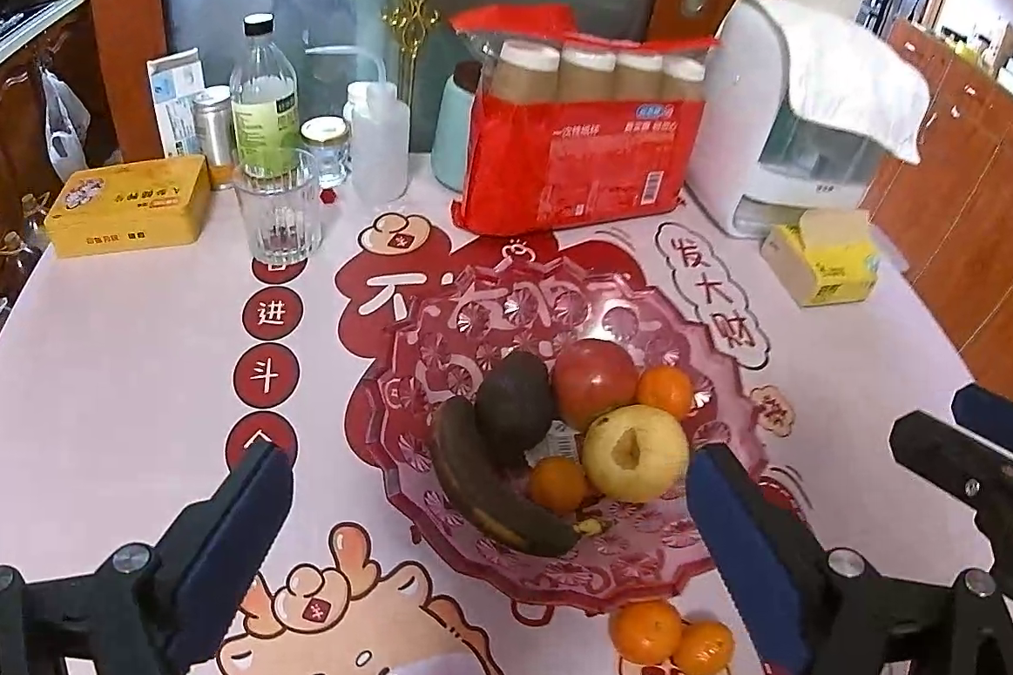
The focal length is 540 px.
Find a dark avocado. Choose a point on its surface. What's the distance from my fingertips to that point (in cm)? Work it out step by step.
Where the fingertips would meet: at (481, 443), depth ≈ 13.1 cm
Dark avocado: at (517, 411), depth ≈ 35.4 cm
Ahead = object depth − fingertip depth = 35.4 − 13.1 = 22.3 cm
Right of the fingertips ≈ 2.4 cm
Down from the fingertips ≈ 3.7 cm
Straight-line distance = √(ahead² + right² + down²) = √(22.3² + 2.4² + 3.7²) = 22.7 cm
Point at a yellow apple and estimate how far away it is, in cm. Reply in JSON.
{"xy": [633, 446], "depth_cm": 33.5}
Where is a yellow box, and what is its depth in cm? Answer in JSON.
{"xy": [125, 206], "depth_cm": 45.2}
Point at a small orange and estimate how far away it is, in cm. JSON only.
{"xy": [643, 631], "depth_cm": 26.8}
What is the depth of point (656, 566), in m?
0.277
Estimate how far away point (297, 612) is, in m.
0.280
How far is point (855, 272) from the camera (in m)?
0.531
